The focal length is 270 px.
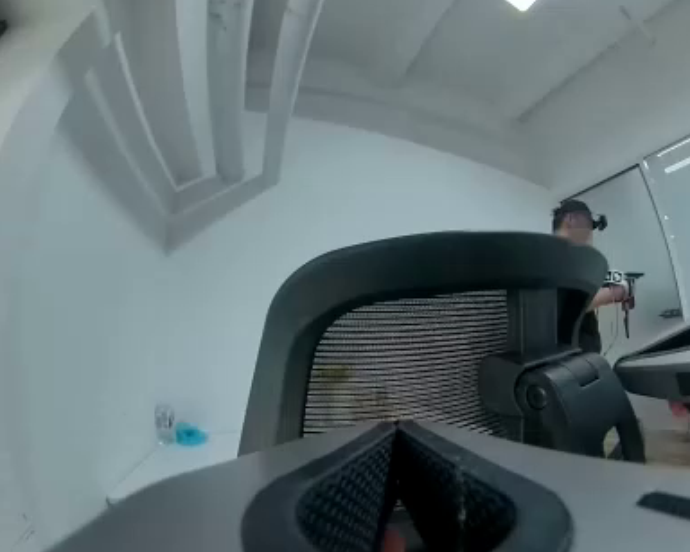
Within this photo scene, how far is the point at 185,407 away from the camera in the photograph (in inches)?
40.66

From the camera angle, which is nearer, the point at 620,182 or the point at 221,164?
the point at 221,164

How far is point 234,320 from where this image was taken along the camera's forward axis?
1.18 meters

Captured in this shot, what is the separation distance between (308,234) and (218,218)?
43.8cm

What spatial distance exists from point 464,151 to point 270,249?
170.4 centimetres

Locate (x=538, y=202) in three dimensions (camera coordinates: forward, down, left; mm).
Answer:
(2091, -708, -1783)

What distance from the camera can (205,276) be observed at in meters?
1.18

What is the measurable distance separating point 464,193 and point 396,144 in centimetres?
61.0

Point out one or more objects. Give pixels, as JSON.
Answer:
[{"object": "backrest", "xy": [421, 340]}]

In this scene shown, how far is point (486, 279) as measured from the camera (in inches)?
4.56

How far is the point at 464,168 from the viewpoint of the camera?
1.89 m

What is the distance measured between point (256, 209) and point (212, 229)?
229 mm

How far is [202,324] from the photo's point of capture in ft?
3.73

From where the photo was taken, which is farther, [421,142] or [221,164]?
[421,142]

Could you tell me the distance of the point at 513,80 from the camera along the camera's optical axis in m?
1.77

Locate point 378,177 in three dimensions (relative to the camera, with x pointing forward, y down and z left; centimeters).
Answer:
(161.6, -61.6, -19.6)

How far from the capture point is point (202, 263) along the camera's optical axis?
1188 millimetres

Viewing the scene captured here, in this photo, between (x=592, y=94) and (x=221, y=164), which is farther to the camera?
(x=592, y=94)
